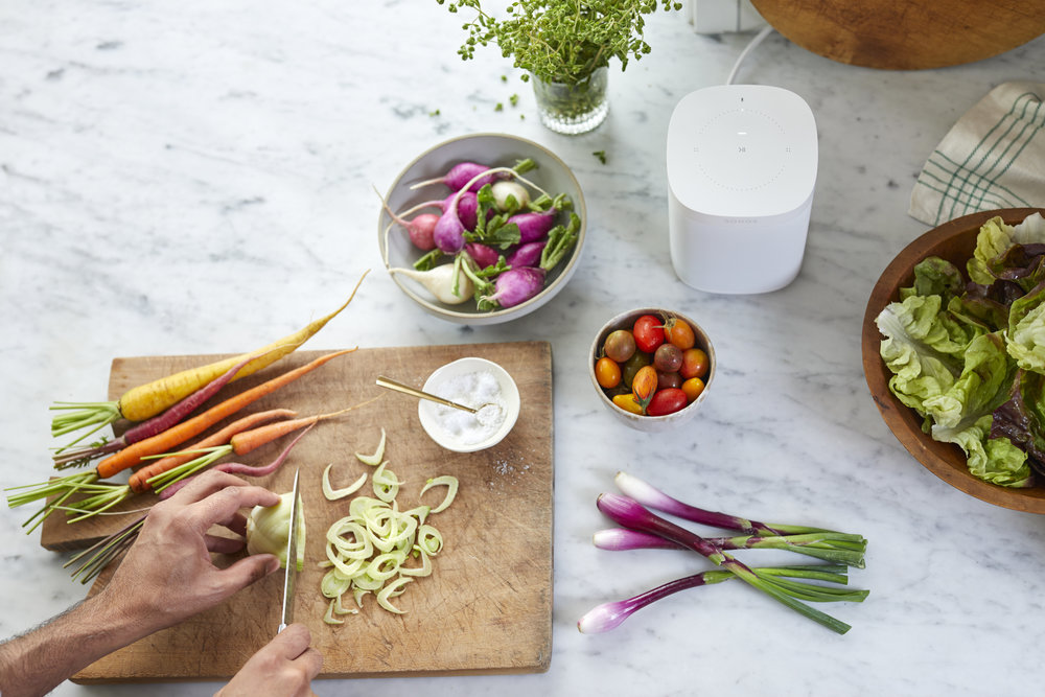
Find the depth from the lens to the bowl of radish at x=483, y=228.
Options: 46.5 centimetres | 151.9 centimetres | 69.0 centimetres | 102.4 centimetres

102.4 centimetres

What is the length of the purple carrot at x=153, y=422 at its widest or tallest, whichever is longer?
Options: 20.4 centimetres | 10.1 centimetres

20.4 centimetres

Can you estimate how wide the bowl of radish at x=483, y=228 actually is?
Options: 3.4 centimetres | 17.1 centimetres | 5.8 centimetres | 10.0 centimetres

17.1 centimetres

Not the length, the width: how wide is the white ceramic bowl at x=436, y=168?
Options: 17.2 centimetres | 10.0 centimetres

17.2 centimetres

